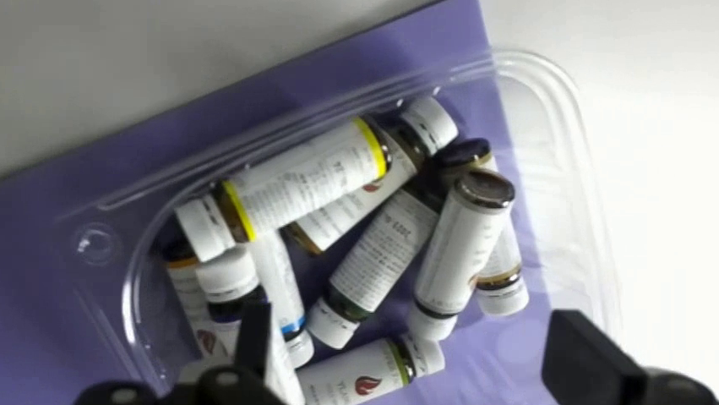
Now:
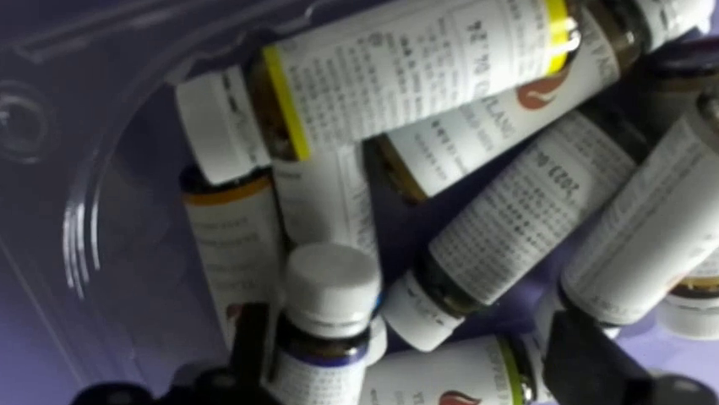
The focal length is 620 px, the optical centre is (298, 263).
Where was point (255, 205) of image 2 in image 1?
[227, 269]
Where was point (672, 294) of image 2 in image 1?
[481, 289]
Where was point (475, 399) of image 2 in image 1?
[377, 379]
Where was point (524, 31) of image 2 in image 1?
[359, 162]
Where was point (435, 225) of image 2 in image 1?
[331, 266]
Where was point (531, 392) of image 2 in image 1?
[411, 370]
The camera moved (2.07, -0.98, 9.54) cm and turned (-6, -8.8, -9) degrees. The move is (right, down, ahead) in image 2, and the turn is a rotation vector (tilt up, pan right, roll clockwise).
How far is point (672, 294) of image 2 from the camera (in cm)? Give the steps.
In image 1: (481, 289)
Lens distortion: small
Corrected for the turn = (481, 289) rotated by (6, 8.8, 9) degrees = (588, 262)
Shift in x = 588 - 672 = -84 px
Pixels from centre = 588 - 298 = 290 px
Depth = (focal length · move right - pixels from centre · move ahead) / shift = (620 · 2.07 - 290 · 9.54) / (-84) = (1283.4 - 2766.6) / (-84) = -1483.2 / (-84) = 17.7 cm
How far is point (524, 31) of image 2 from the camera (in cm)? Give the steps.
In image 1: (359, 162)
Lens distortion: small
Corrected for the turn = (359, 162) rotated by (6, 8.8, 9) degrees = (481, 109)
Shift in y = 109 - 31 = 78 px
Pixels from centre = 109 - 263 = -154 px
Depth = (focal length · move down - pixels from centre · move ahead) / shift = (620 · (-0.98) - (-154) · 9.54) / 78 = (-607.6 - (-1469.16)) / 78 = 861.56 / 78 = 11.0 cm
